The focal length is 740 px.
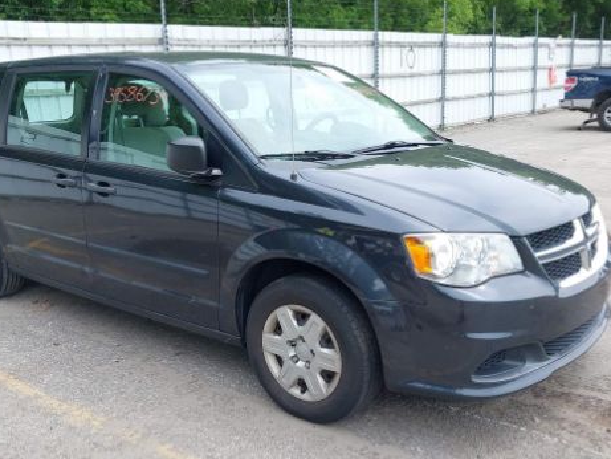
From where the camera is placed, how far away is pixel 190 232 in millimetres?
3884

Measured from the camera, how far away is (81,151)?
445 cm

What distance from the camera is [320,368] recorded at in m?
3.48

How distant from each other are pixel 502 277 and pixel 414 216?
0.45 metres

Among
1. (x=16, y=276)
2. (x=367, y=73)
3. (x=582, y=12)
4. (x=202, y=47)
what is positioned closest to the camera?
(x=16, y=276)

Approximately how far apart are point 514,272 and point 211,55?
2.31m

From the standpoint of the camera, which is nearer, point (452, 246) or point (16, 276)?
point (452, 246)

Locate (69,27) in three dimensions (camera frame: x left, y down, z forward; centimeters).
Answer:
(318, -273, 991)

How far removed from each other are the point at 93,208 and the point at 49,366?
979 millimetres

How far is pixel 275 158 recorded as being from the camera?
3778 mm

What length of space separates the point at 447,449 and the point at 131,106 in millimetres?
2527

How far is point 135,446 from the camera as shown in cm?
343

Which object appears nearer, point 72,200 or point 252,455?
point 252,455

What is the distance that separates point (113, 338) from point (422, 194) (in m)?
2.37

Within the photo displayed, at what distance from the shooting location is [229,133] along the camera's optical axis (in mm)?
3793

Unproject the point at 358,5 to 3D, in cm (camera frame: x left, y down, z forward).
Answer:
(-178, -755, 2542)

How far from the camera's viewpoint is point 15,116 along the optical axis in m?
5.04

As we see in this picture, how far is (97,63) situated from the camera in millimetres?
4482

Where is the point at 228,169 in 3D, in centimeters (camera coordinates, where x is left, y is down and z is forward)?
(39, -30, 375)

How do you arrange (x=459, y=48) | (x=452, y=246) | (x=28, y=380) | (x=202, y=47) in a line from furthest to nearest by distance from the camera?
(x=459, y=48) > (x=202, y=47) > (x=28, y=380) > (x=452, y=246)

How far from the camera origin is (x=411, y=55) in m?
17.0

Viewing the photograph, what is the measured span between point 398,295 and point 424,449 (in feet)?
2.53

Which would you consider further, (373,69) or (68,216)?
(373,69)
